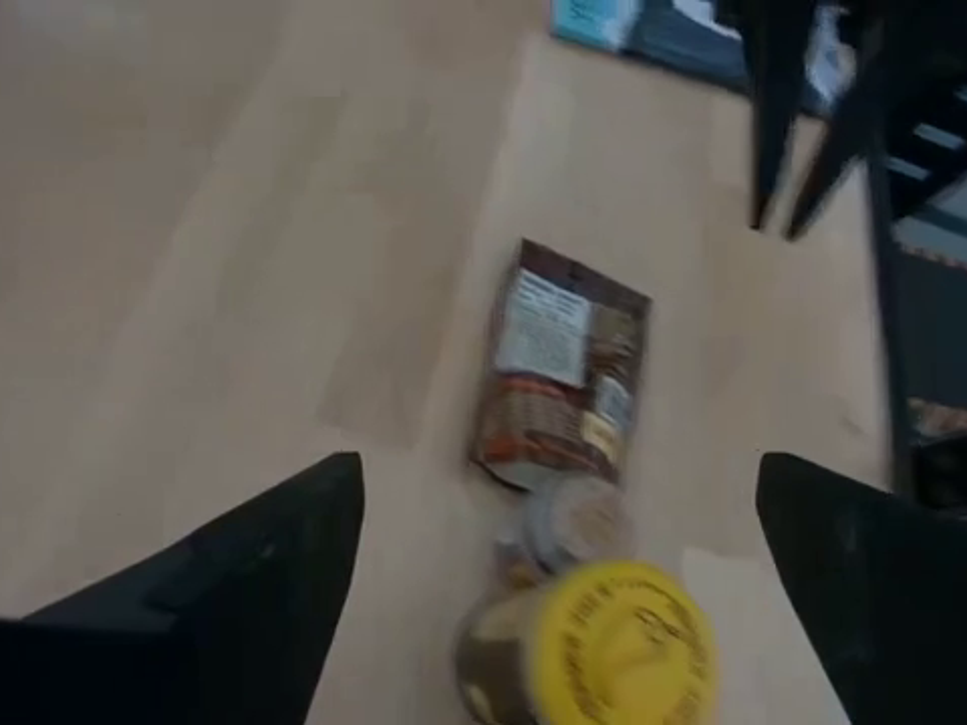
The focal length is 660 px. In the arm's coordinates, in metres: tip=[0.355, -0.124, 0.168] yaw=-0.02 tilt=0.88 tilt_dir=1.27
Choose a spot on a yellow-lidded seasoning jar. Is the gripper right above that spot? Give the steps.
Yellow-lidded seasoning jar: pixel (589, 651)
Spot straight below the gripper: (397, 612)
Error right in the image ≈ 0.029 m
Error up in the image ≈ -0.021 m
Image right, in the arm's axes = (cos(yaw), sin(yaw)) = (cos(-0.02), sin(-0.02)) = (1.000, -0.020)
Image up, in the arm's axes = (-sin(yaw), cos(yaw)) = (0.020, 1.000)
Move = error right × image right + error up × image up = 0.029 × (1.000, -0.020) + (-0.021) × (0.020, 1.000) = (0.029, -0.022) m
New position = tip + move = (0.355, -0.124) + (0.029, -0.022) = (0.384, -0.146) m
Distance to move = √(0.029² + (-0.022)²) = 0.036 m
Lined up (within 0.02 m)? 0.036 ≥ 0.02, so no
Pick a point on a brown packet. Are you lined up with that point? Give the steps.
Brown packet: pixel (571, 319)
Spot straight below the gripper: (397, 612)
Error right in the image ≈ 0.070 m
Error up in the image ≈ 0.134 m
Image right, in the arm's axes = (cos(yaw), sin(yaw)) = (cos(-0.02), sin(-0.02)) = (1.000, -0.020)
Image up, in the arm's axes = (-sin(yaw), cos(yaw)) = (0.020, 1.000)
Move = error right × image right + error up × image up = 0.070 × (1.000, -0.020) + 0.134 × (0.020, 1.000) = (0.073, 0.133) m
New position = tip + move = (0.355, -0.124) + (0.073, 0.133) = (0.428, 0.009) m
Distance to move = √(0.073² + 0.133²) = 0.152 m
Lined up (within 0.02 m)? 0.152 ≥ 0.02, so no
